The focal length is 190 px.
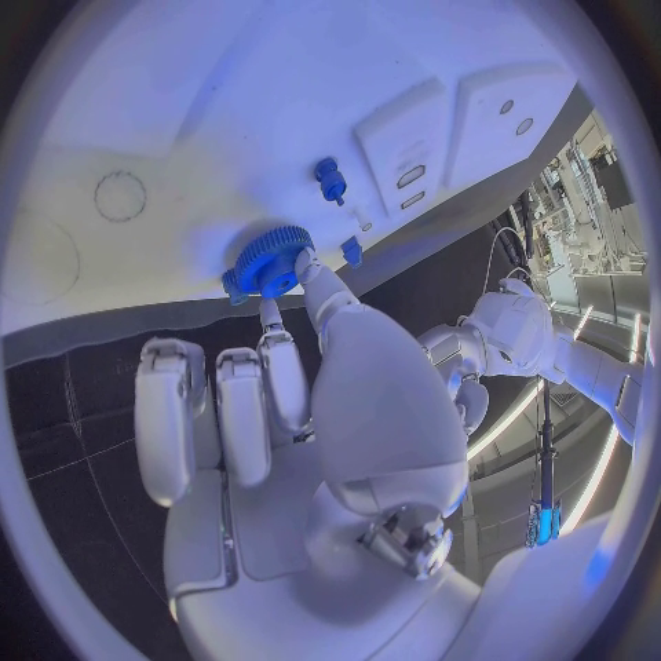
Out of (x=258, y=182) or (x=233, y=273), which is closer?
(x=258, y=182)

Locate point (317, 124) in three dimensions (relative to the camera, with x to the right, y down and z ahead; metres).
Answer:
(-0.003, -0.074, 0.063)

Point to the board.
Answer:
[165, 124]

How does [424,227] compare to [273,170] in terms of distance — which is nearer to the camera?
[273,170]

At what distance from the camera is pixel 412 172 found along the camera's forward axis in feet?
0.352

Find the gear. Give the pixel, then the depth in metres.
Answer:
(271,263), 0.115 metres

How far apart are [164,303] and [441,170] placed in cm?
25.3

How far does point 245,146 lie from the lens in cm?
5.9

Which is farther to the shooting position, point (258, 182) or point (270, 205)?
point (270, 205)

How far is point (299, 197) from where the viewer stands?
10.4cm

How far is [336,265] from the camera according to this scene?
9.93 inches

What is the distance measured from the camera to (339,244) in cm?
19.5

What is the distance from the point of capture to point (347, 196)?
0.123 metres

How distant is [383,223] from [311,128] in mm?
146

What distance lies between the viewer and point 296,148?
0.234 ft

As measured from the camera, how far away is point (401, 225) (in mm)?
213

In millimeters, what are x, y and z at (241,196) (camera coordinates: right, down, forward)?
(-44, -57, 82)

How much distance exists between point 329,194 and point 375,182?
5.3cm

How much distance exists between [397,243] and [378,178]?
0.643 ft
